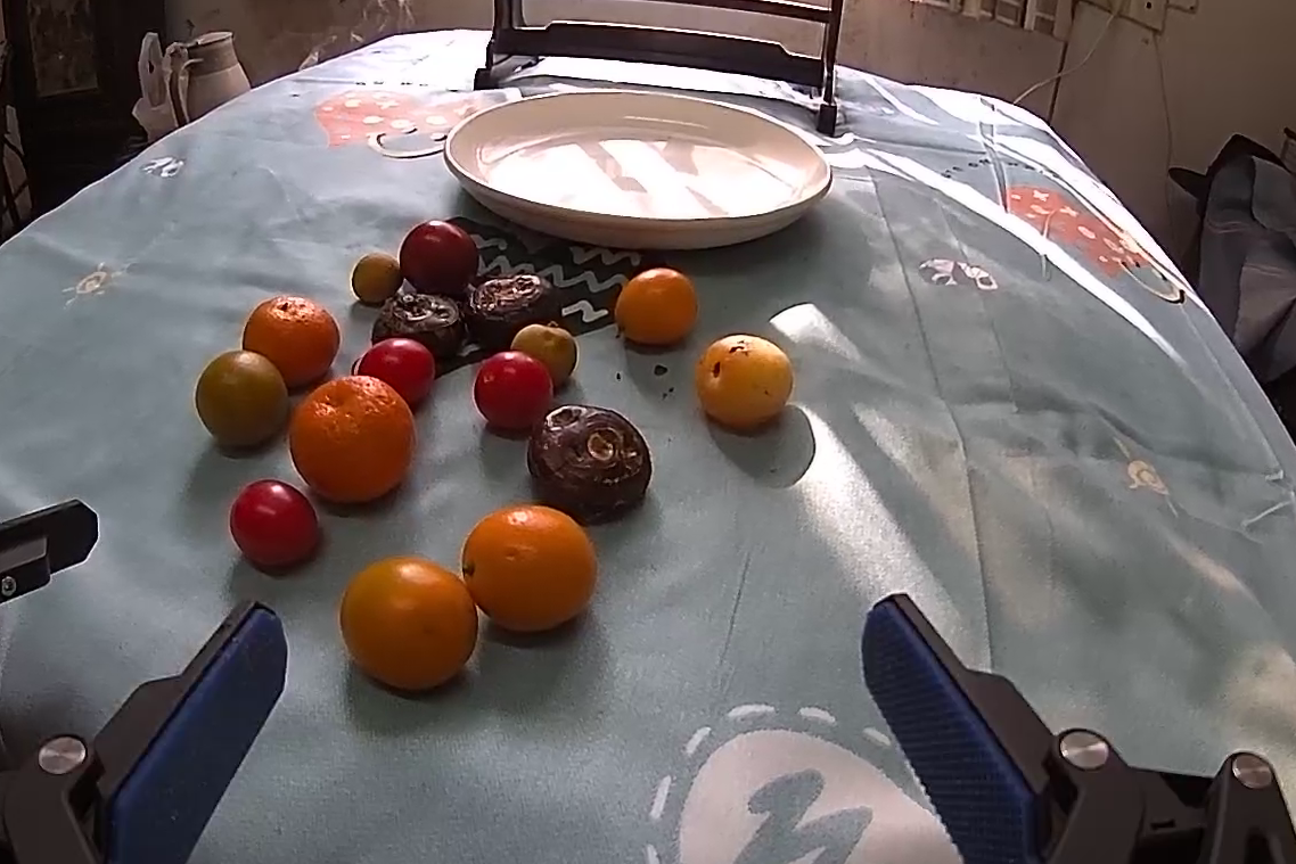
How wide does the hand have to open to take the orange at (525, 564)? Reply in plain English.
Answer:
The physical width of the orange at (525, 564) comes out to 3.8 centimeters.
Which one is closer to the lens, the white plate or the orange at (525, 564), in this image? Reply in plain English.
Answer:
Of the white plate and the orange at (525, 564), the one in front from the camera's view is the orange.
